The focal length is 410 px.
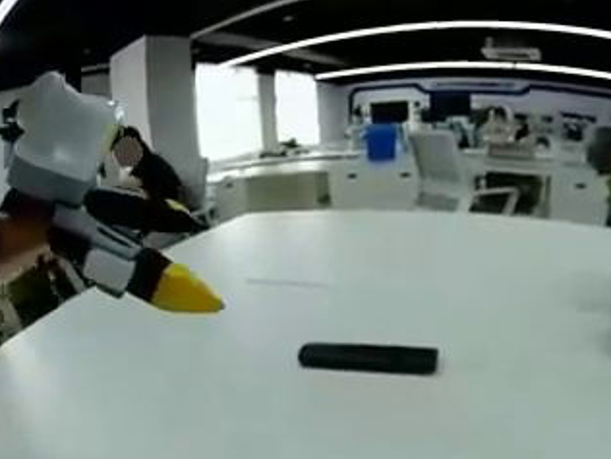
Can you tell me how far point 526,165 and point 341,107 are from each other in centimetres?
393.3

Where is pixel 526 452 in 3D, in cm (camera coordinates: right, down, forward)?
(16.5, 16.5, 24.0)

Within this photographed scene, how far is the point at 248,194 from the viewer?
10.986 ft

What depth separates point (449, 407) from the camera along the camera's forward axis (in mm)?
312

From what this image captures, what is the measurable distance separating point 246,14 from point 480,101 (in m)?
3.148

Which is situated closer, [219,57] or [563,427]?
[563,427]

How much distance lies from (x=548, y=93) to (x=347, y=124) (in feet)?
9.307

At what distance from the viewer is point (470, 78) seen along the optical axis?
5109 millimetres

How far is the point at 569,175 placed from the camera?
2198mm

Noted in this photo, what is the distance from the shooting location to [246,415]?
0.350 metres

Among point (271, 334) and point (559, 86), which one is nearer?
point (271, 334)

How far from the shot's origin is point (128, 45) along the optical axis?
3.637 metres

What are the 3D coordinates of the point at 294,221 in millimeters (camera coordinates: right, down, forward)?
(-32, -23, 1199)

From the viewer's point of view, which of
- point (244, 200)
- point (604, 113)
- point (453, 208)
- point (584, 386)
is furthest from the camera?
point (604, 113)

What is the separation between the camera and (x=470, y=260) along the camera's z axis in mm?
693

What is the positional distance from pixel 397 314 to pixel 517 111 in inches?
202.95

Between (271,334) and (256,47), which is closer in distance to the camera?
(271,334)

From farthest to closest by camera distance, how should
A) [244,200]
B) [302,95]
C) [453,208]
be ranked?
[302,95]
[244,200]
[453,208]

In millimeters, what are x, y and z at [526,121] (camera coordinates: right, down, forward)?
(2601, -1511, 4460)

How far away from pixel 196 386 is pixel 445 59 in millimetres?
5799

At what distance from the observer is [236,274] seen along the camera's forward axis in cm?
78.6

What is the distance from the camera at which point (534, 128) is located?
430.5 cm

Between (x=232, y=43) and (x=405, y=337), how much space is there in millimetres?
4946
